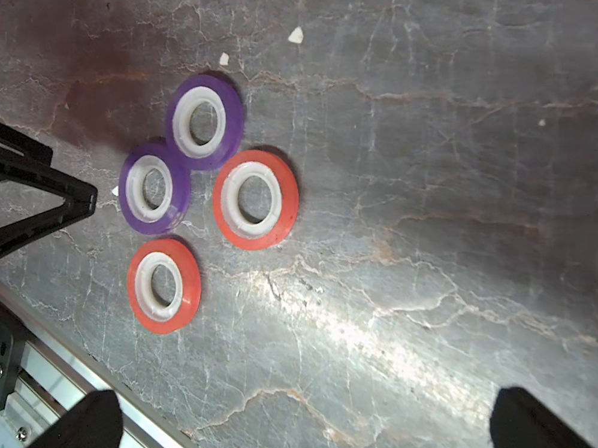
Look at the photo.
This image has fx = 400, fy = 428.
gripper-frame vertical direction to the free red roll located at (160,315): down
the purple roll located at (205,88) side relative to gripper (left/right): left
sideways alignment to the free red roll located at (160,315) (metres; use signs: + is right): -0.088
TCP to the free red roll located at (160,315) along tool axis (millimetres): 128
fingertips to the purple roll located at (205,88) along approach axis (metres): 0.174
